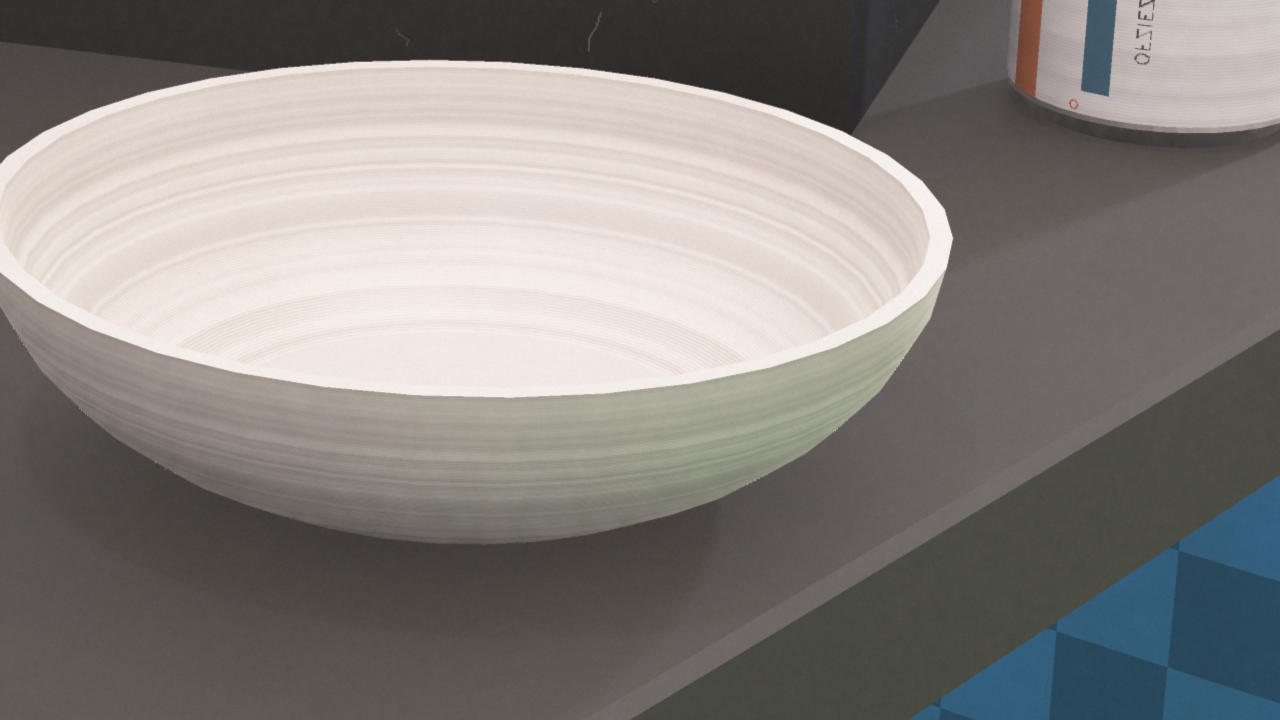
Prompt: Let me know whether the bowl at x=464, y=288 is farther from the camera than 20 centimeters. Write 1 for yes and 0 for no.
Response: 1

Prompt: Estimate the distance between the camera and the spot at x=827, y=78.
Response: approx. 70.4 centimeters

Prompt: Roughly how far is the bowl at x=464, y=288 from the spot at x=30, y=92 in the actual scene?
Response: approx. 13.1 centimeters

